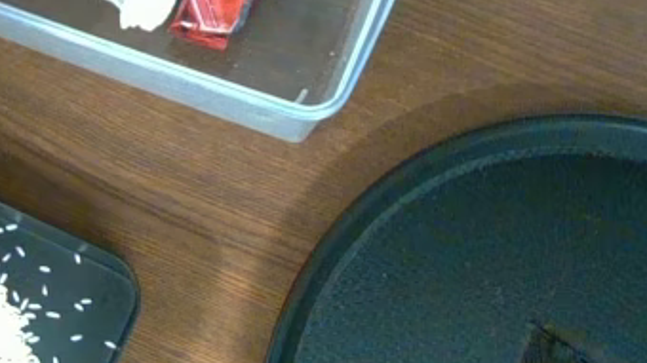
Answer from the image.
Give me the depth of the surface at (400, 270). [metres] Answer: 0.365 metres
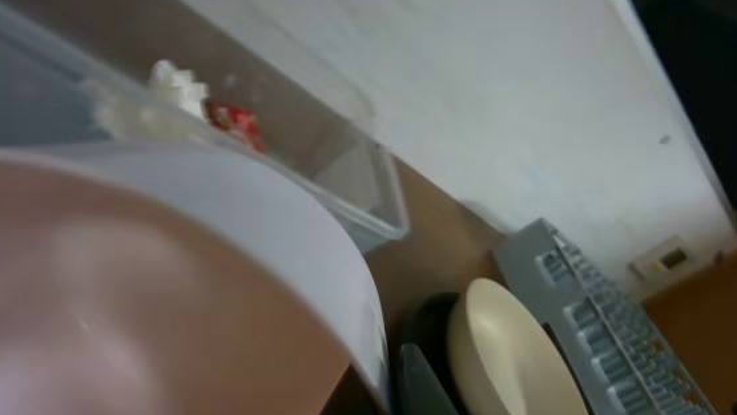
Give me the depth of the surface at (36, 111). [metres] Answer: 0.266 metres
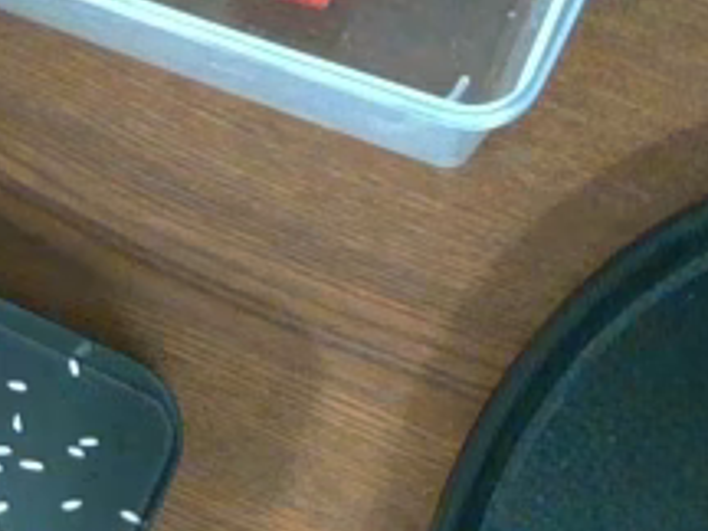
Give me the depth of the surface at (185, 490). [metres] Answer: 0.359 metres
